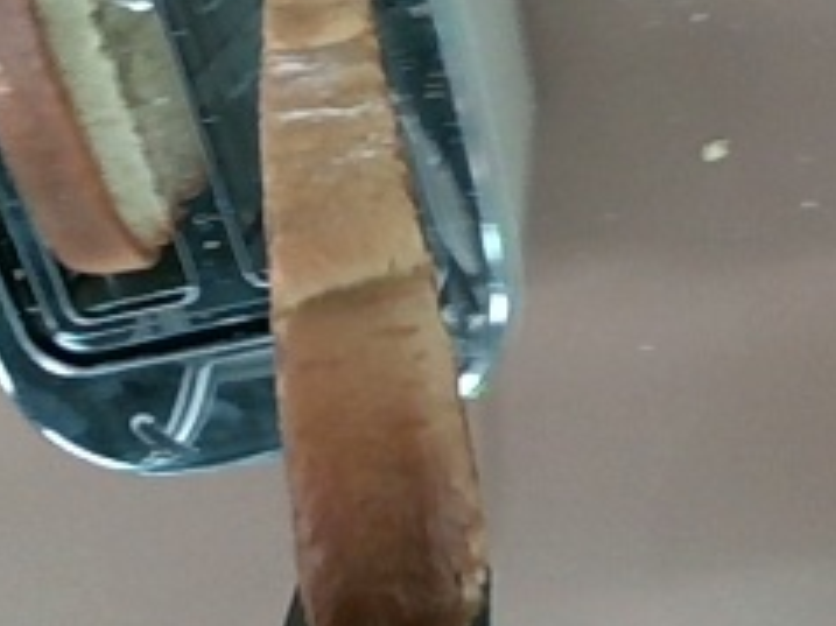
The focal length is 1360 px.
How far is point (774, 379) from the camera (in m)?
0.57
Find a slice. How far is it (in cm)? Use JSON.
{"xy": [365, 319], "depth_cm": 14.5}
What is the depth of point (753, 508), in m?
0.59
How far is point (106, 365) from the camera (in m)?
0.37
